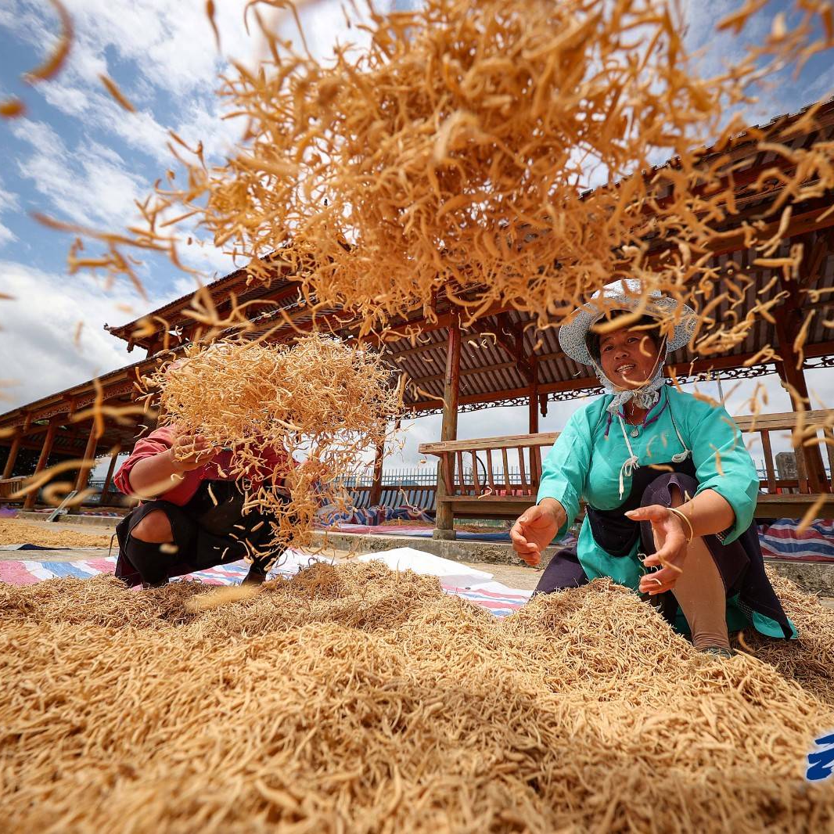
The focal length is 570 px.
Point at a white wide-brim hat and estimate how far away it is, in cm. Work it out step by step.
Location: (630, 306)
Edge pixels: (558, 328), (695, 310)
Apparent size = √((695 - 558)² + (328 - 310)²) = 138 px
Physical size ≈ 37.3 cm
Distance = focal length · physical size / apparent size = 570 · 37.3 / 138 = 154.1 cm
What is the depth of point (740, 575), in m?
1.506
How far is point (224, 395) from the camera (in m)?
1.618
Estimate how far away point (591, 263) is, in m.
1.022
